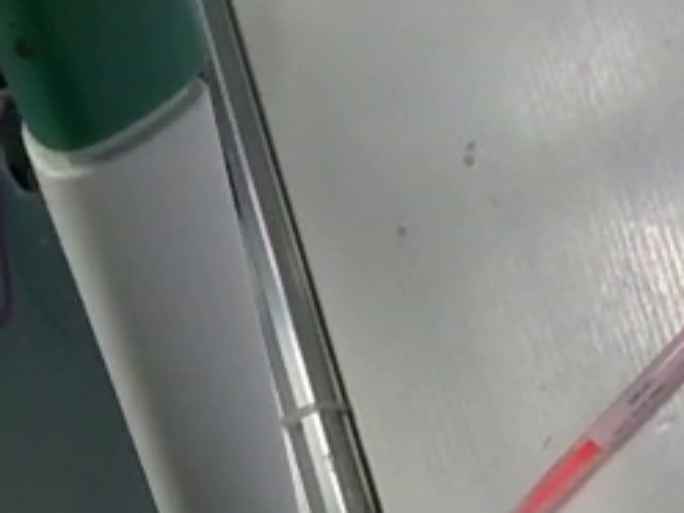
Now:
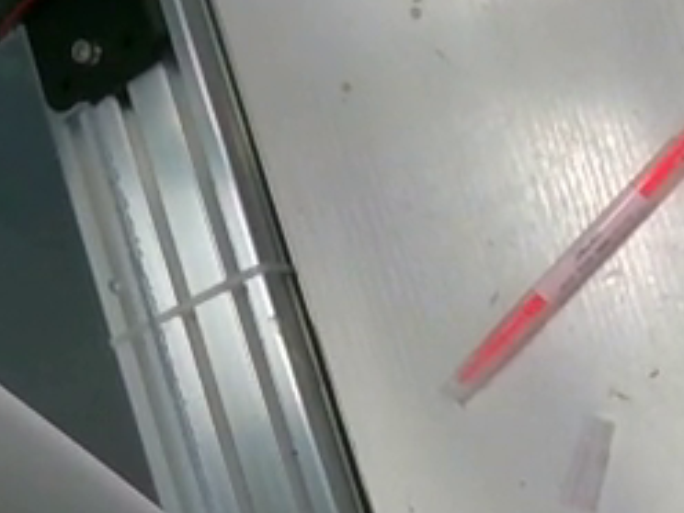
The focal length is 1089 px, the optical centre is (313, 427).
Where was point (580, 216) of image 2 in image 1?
[634, 361]
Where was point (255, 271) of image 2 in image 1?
[311, 409]
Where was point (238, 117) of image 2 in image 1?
[298, 259]
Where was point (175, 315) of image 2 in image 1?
hidden
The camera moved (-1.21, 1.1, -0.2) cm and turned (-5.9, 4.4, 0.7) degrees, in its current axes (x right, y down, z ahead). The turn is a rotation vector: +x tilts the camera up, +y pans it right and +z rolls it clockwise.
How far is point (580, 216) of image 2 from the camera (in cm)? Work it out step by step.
Same point in image 1: (634, 361)
Lens distortion: small
With the camera's turn undone = (634, 361) rotated by (5.9, -4.4, -0.7) degrees = (547, 246)
Disparity in x = 547 - 580 = -33 px
Pixels from centre = 547 - 313 = 234 px
Depth = (focal length * move right - pixels from centre * move ahead) / disparity = (1089 * (-1.21) - 234 * (-0.2)) / (-33) = (-1317.69 - (-46.8)) / (-33) = -1270.89 / (-33) = 38.5 cm
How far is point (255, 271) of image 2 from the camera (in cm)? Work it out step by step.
Same point in image 1: (311, 409)
Lens distortion: small
With the camera's turn undone = (311, 409) rotated by (5.9, -4.4, -0.7) degrees = (226, 296)
Disparity in x = 226 - 255 = -29 px
Pixels from centre = 226 - 313 = -87 px
Depth = (focal length * move right - pixels from centre * move ahead) / disparity = (1089 * (-1.21) - (-87) * (-0.2)) / (-29) = (-1317.69 - 17.4) / (-29) = -1335.09 / (-29) = 46.0 cm
